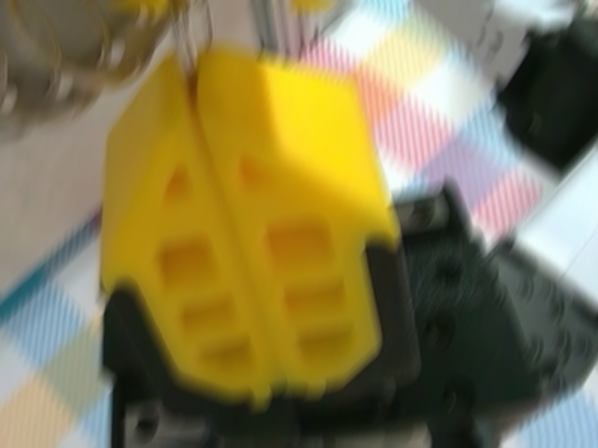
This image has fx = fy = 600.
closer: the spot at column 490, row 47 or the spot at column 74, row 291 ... The spot at column 490, row 47.
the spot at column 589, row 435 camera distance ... 683mm.
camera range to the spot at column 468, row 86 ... 839mm.
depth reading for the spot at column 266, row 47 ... 810mm.
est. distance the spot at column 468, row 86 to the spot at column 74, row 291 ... 606mm.
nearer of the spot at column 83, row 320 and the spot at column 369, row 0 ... The spot at column 83, row 320.
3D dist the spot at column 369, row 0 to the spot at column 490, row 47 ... 495mm.
